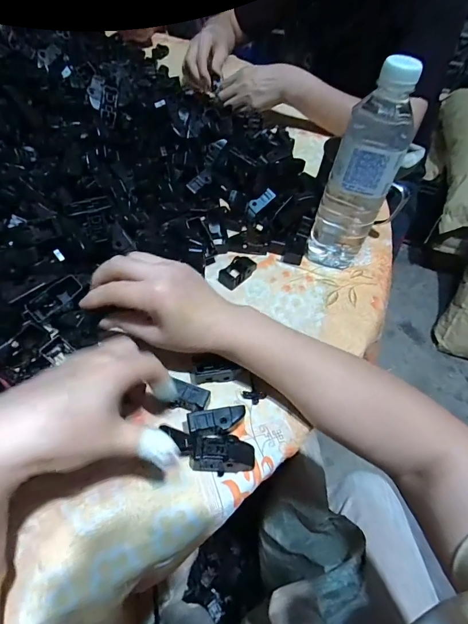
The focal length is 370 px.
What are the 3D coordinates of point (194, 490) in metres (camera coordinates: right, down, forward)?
(-0.030, 0.138, 0.288)

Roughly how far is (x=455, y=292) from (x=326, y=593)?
4.268ft

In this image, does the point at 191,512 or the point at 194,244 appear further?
the point at 194,244

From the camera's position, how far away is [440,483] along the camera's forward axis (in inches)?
11.19

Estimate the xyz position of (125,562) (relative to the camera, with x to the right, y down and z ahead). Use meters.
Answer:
(-0.074, 0.171, 0.254)

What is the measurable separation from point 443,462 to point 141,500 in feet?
0.76

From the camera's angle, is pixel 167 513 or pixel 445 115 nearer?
pixel 167 513

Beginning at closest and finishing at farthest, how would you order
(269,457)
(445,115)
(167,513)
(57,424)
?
(57,424) < (167,513) < (269,457) < (445,115)

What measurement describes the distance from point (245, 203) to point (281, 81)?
0.953ft

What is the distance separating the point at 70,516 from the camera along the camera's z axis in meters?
0.27

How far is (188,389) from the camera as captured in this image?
0.32 m

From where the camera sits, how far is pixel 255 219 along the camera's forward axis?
476 mm

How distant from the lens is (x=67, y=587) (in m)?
0.25

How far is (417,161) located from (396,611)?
0.84m

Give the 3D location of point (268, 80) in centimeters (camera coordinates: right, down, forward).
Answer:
(5.7, -38.6, 62.1)

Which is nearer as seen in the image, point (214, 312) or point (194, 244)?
point (214, 312)

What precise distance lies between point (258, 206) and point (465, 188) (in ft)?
4.20

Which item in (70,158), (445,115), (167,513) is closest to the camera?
(167,513)

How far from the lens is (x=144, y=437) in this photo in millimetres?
238

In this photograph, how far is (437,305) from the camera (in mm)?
1524

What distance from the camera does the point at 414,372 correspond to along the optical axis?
137.0 centimetres

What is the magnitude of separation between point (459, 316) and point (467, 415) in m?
0.35

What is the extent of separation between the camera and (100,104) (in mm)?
465
